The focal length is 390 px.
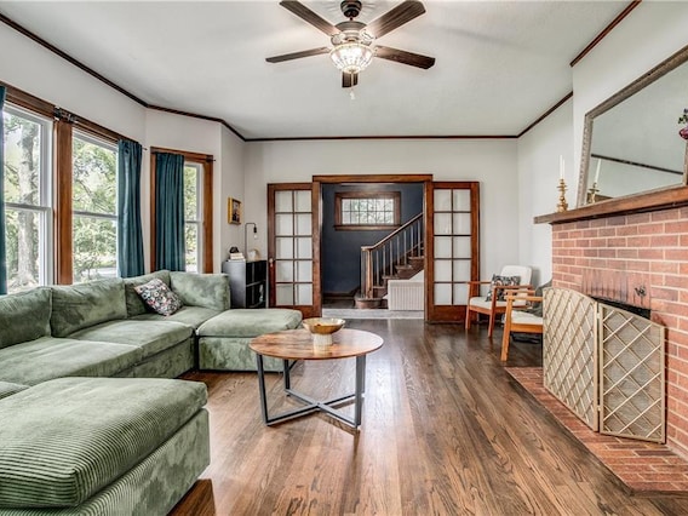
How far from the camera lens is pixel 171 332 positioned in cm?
312

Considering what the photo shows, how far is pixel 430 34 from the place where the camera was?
284 cm

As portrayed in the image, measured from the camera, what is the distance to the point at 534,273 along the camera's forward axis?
4.89 metres

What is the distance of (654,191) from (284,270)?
186 inches

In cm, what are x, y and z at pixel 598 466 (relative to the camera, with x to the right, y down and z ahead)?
(125, 103, 186)

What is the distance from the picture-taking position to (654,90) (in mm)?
2258

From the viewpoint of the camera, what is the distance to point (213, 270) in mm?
4969

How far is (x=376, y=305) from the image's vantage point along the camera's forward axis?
23.3ft

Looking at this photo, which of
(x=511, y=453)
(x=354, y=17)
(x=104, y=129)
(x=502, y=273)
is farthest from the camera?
(x=502, y=273)

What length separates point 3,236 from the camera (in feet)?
8.98

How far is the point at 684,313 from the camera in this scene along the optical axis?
1.87 metres

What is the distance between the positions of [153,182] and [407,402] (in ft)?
12.0

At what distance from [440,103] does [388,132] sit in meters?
1.20

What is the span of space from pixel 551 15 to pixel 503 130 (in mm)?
2741

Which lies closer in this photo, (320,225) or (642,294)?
(642,294)

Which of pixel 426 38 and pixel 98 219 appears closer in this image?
pixel 426 38

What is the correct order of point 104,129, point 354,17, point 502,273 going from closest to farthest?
1. point 354,17
2. point 104,129
3. point 502,273

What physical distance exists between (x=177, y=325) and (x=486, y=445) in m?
2.51

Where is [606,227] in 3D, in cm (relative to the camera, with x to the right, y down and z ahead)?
(173, -20, 249)

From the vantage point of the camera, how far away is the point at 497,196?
5.53m

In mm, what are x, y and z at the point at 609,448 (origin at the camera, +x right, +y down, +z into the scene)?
(1411, 1011, 1999)

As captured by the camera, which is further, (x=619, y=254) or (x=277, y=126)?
(x=277, y=126)

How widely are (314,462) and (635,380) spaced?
1803 millimetres
